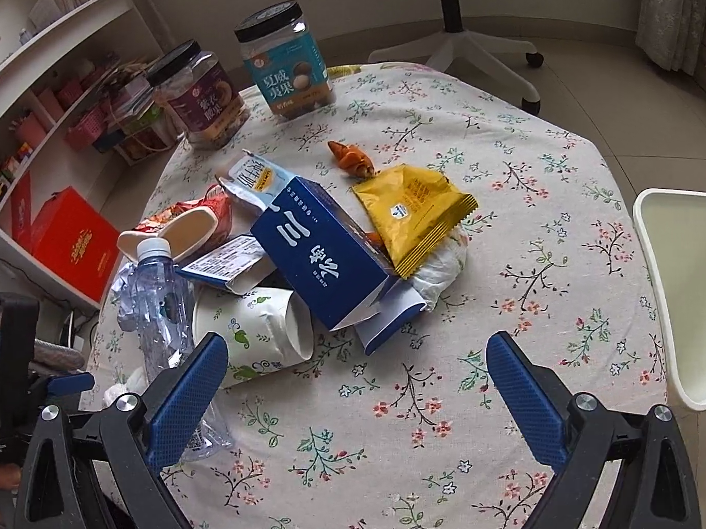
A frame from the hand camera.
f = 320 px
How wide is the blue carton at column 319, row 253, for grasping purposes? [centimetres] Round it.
6cm wide.
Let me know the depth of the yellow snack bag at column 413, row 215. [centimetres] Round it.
That's 25cm.
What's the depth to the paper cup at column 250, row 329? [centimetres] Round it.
20cm from the camera.
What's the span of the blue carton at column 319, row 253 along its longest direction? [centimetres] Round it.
Probably 11cm.
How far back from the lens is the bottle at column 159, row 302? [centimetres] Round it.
I'd estimate 21cm.
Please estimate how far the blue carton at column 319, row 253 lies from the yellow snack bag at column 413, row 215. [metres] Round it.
It's about 0.08m.
